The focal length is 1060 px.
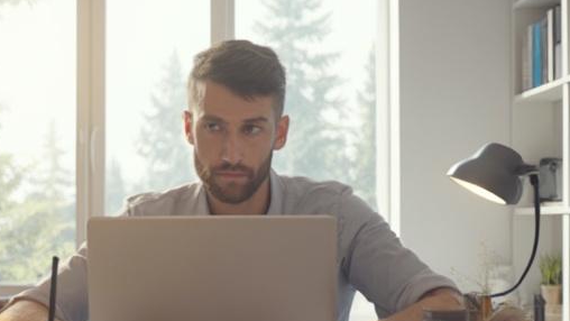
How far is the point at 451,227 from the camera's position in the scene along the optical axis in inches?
186

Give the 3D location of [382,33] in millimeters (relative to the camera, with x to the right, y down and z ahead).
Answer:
(444, -586, 4946)

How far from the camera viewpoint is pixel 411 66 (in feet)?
15.6

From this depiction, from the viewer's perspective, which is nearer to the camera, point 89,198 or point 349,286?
point 349,286

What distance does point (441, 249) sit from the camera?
4700 millimetres

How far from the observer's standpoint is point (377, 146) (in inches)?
194

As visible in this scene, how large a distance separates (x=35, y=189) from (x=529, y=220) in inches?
85.5

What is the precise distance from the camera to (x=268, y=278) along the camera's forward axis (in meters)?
1.60

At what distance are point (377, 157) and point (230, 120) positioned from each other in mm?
2499

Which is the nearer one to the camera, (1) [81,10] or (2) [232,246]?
(2) [232,246]

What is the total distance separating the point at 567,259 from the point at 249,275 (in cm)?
271

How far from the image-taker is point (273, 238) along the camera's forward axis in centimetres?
160

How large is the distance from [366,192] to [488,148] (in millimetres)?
2377

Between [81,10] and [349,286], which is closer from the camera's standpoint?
[349,286]

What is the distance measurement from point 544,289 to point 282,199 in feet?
6.96

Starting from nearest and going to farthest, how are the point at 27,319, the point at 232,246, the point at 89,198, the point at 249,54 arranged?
1. the point at 232,246
2. the point at 27,319
3. the point at 249,54
4. the point at 89,198

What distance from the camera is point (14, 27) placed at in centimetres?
479

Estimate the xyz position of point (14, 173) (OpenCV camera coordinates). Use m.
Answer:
(-1.22, 0.06, 4.73)

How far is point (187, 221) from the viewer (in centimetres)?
160

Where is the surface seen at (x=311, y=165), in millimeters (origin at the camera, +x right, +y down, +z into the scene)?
(118, 23, 4862)

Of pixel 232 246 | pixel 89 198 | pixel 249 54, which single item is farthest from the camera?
pixel 89 198

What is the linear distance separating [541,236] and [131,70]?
1922 mm

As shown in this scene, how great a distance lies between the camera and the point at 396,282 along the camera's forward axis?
7.99ft
